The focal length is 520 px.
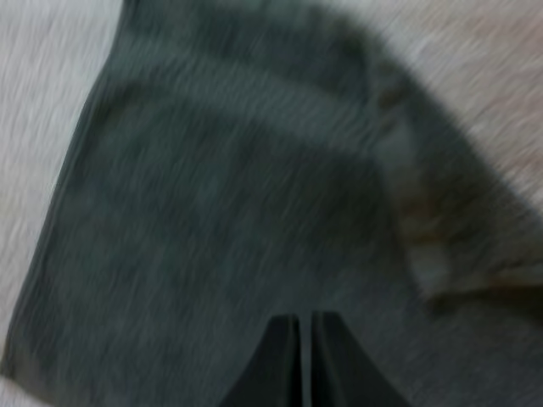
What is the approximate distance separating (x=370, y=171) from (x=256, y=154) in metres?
0.067

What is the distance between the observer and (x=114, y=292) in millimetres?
321

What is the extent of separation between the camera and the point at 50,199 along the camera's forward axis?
1.116ft

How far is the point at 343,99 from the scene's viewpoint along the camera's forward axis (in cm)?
28.6

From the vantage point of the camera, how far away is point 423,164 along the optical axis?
0.275m

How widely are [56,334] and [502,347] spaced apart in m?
0.264

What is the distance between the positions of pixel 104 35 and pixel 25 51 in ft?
0.196

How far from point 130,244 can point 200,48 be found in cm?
12.7

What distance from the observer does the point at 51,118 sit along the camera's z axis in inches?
13.33

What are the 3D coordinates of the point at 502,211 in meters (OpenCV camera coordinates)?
(0.114, 0.000, 0.264)

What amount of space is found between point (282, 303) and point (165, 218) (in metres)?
0.088

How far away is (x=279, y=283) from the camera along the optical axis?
0.966 feet

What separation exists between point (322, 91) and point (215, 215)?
95 millimetres

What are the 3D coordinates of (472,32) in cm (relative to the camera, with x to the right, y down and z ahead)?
(10.1, -9.3, 27.0)

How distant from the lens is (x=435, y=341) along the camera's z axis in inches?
10.70

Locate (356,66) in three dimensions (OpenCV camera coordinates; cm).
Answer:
(4.3, -8.0, 28.4)

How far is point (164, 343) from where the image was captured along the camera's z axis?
31.2cm

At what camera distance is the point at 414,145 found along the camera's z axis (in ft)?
0.905
